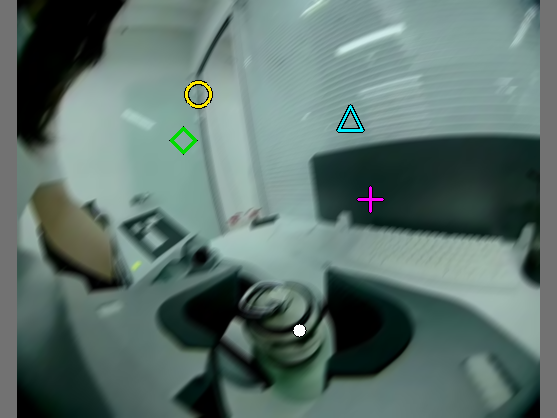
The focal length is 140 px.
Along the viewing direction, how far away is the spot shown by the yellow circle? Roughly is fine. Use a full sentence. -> The spot shown by the yellow circle is at a depth of 1.16m.
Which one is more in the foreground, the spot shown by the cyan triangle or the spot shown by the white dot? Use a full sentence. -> Of the spot shown by the cyan triangle and the spot shown by the white dot, the camera is closer to the spot shown by the white dot.
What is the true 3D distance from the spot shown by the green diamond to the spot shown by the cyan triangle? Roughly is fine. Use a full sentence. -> A string stretched from the spot shown by the green diamond to the spot shown by the cyan triangle would measure 1.50m.
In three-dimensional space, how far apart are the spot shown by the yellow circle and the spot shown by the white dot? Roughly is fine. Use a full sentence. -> The 3D distance between the spot shown by the yellow circle and the spot shown by the white dot comes to 1.90m.
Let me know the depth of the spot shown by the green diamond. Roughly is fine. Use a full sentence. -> Along the camera's viewing axis, the spot shown by the green diamond is 1.19m out.
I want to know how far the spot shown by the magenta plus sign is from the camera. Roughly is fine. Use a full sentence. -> The spot shown by the magenta plus sign has a depth from the camera of 0.35m.
